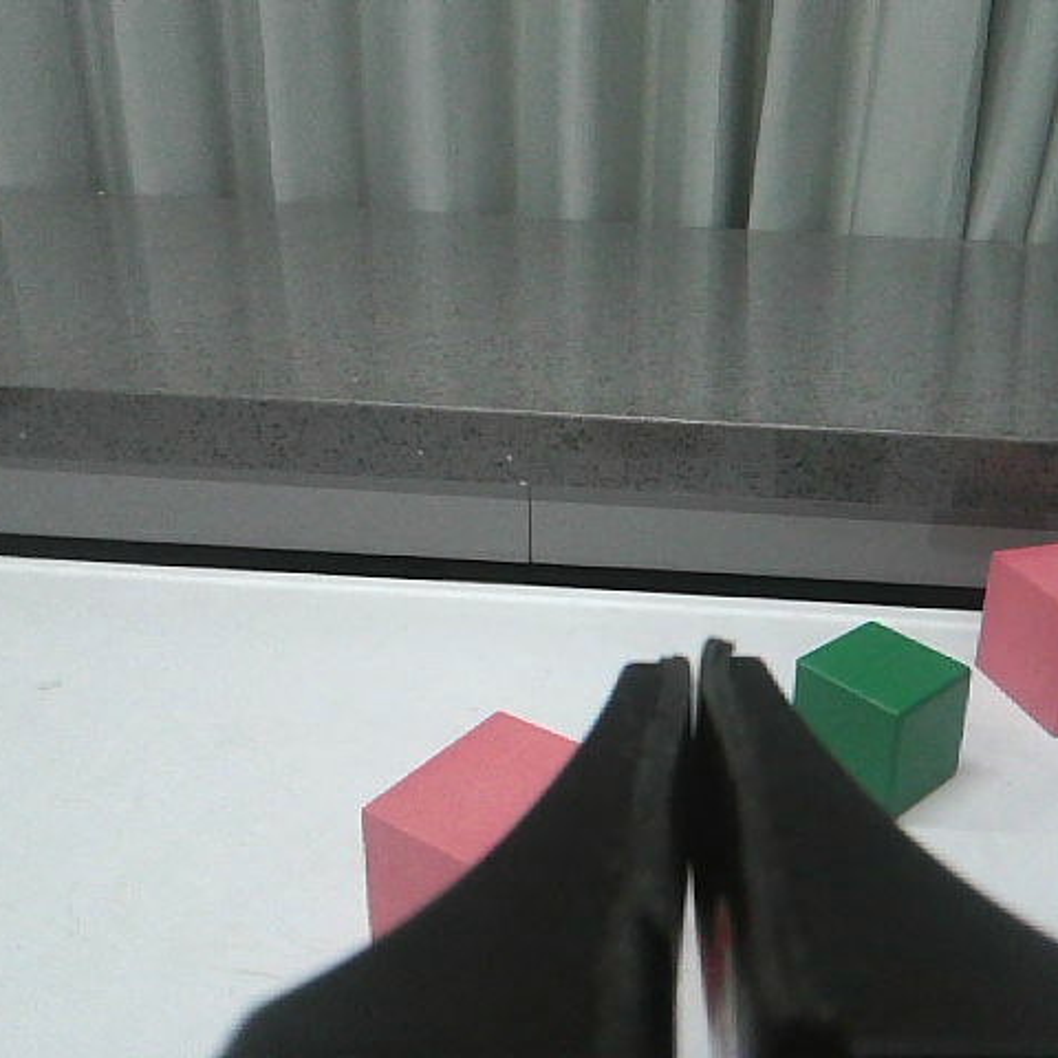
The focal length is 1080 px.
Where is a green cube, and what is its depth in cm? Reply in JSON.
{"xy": [880, 710], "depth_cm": 39.0}
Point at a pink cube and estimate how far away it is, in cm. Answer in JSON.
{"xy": [481, 825], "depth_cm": 30.3}
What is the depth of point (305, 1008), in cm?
5.9
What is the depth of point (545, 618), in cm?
53.8
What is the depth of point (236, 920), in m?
0.351
